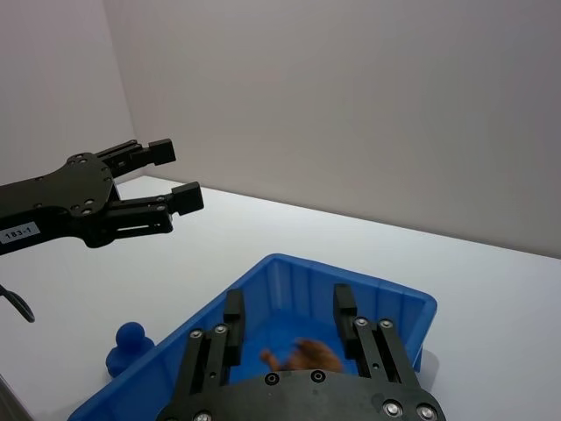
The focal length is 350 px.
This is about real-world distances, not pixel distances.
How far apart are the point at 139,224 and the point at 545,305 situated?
1.374ft

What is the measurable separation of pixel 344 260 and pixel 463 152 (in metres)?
0.222

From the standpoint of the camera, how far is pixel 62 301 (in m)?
0.466

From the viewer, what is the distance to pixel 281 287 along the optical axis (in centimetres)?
38.9

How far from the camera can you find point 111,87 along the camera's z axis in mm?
810

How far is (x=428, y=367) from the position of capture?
31.8 centimetres

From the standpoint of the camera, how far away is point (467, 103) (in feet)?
1.470

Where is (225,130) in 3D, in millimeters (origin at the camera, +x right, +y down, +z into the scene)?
(-111, -167, 715)

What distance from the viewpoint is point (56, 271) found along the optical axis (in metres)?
0.533

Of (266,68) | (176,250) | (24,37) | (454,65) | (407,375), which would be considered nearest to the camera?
(407,375)

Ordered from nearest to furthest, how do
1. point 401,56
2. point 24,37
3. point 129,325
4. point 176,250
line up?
1. point 129,325
2. point 401,56
3. point 176,250
4. point 24,37

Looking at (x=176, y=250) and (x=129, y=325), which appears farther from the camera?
(x=176, y=250)

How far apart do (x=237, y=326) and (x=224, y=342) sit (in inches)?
0.49

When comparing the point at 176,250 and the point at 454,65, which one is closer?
the point at 454,65

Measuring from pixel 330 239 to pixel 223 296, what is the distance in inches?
10.38

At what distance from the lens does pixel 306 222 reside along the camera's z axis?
607 mm

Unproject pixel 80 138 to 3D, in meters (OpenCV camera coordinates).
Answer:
(-0.452, -0.165, 0.778)

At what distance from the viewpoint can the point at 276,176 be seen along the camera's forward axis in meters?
0.687

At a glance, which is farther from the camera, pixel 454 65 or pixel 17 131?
pixel 17 131

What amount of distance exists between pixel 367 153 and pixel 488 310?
286 mm

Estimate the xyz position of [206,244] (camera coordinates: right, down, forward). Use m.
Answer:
(-0.120, 0.055, 0.571)

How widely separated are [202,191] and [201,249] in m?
0.243

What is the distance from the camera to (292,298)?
1.273 feet
